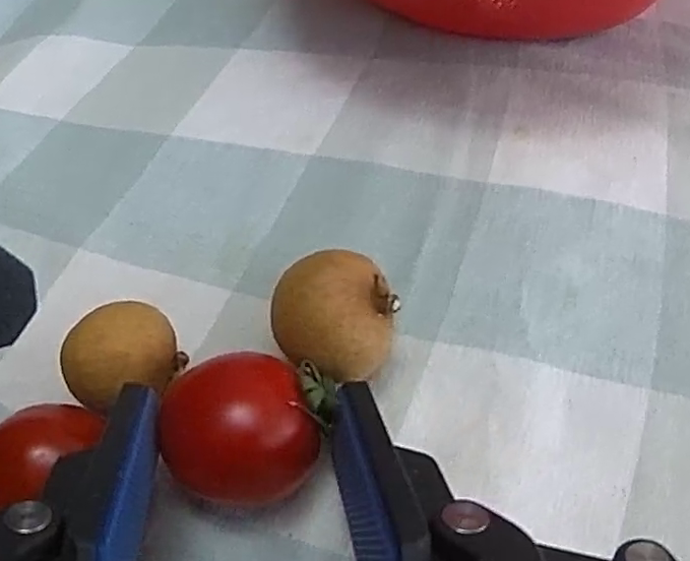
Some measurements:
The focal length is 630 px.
range delta the surface at <222, 101> minus the surface at <680, 380>: 8 centimeters
measured depth of the tomato at pixel <240, 426>: 11 centimeters
the surface at <135, 260> camera depth: 17 centimeters
